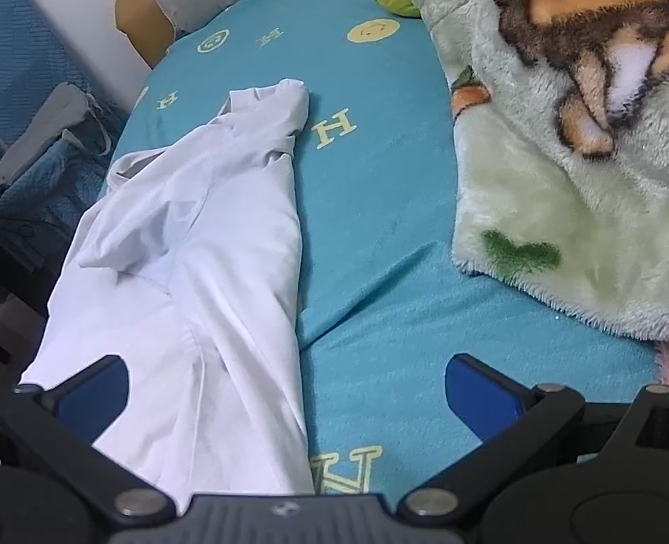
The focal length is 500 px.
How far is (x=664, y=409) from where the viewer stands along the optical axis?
0.254 ft

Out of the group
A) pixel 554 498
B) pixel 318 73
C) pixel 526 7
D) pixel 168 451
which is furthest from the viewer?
pixel 318 73

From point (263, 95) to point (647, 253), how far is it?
1.400 feet

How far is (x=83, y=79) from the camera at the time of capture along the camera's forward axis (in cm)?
116.0

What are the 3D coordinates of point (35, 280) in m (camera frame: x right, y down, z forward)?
(-0.605, 0.025, 0.881)

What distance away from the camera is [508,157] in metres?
0.284

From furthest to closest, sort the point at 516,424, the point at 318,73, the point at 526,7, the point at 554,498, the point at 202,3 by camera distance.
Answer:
the point at 202,3 → the point at 318,73 → the point at 526,7 → the point at 516,424 → the point at 554,498

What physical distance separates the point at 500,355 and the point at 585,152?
0.396 feet

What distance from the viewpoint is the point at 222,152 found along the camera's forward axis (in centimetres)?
43.8

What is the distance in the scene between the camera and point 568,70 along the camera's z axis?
232mm

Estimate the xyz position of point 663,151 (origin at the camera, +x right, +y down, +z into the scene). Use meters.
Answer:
(0.146, -0.049, 0.179)

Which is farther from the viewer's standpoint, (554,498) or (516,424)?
(516,424)

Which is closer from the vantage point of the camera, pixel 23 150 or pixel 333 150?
pixel 333 150

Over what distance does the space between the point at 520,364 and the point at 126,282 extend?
1.177 feet

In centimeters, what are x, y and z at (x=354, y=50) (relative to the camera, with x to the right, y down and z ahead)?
(2.7, -26.4, 55.4)

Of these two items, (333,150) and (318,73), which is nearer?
(333,150)

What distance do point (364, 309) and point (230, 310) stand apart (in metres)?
0.088

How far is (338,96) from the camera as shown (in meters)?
0.492

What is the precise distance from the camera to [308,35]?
64.4 centimetres

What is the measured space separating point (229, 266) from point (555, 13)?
27.0 centimetres

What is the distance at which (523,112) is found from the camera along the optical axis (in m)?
0.286

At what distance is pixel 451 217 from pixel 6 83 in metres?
1.362

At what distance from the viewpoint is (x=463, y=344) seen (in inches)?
10.15
